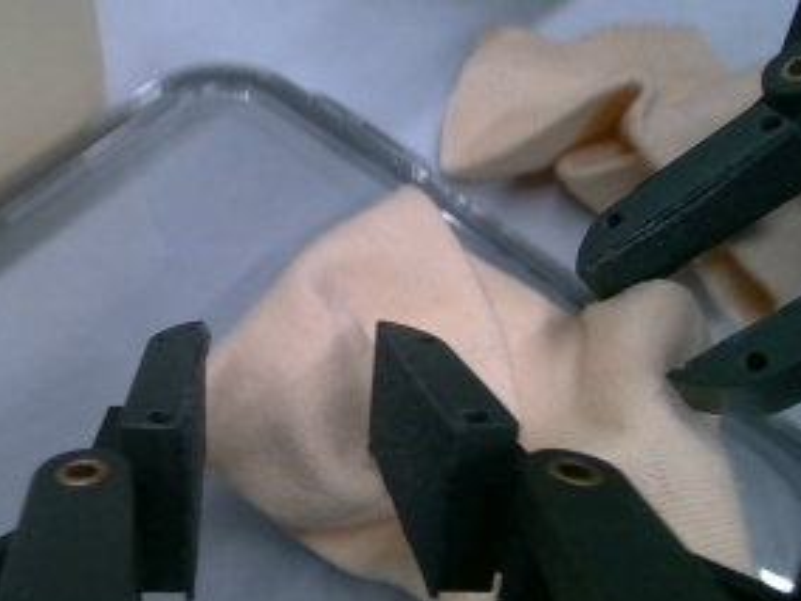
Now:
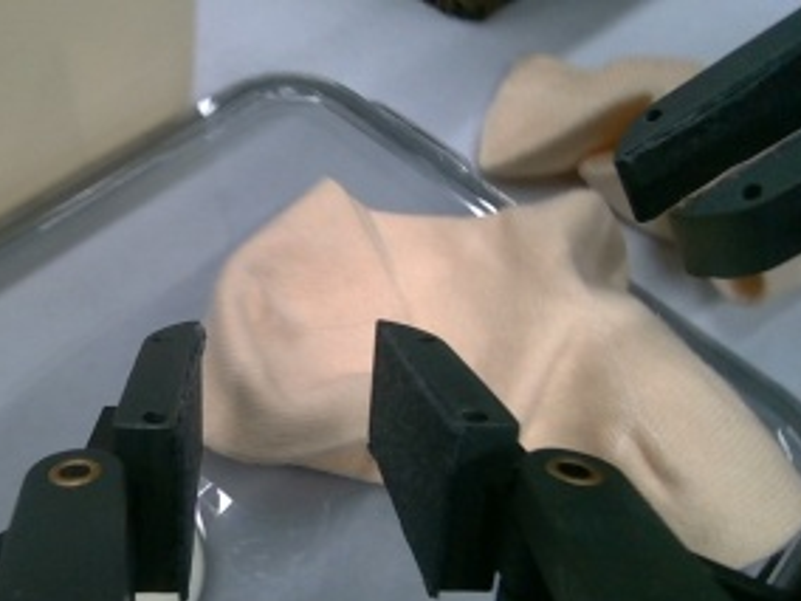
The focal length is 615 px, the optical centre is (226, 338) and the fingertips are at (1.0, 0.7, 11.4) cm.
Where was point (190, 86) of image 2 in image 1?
[100, 87]
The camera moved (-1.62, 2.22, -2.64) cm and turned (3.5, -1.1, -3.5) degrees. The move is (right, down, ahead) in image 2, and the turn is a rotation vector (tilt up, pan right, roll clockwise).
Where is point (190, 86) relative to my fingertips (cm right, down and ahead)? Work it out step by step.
Match in image 1: (100, 87)
Lens distortion: small
Without the rotation = (100, 87) rotated by (-3.5, 1.1, 3.5) degrees = (129, 124)
Parallax in x = 129 - 190 = -61 px
Pixels from centre = 129 - 226 = -97 px
Depth = (focal length · move right - pixels from centre · move ahead) / parallax = (615 · (-1.62) - (-97) · (-2.64)) / (-61) = (-996.3 - 256.08) / (-61) = -1252.38 / (-61) = 20.5 cm
Right of the camera = (x - centre x) · depth / focal length = (190 - 226) · 20.5 / 615 = -1.2 cm
Down from the camera = (y - centre y) · depth / focal length = (86 - 338) · 20.5 / 615 = -8.4 cm
Offset = (right, down, depth) - fingertips = (-1.2, -8.4, 20.5) - (1.0, 0.7, 11.4) = (-2.2, -9.1, 9.1) cm
Between the fingers? no
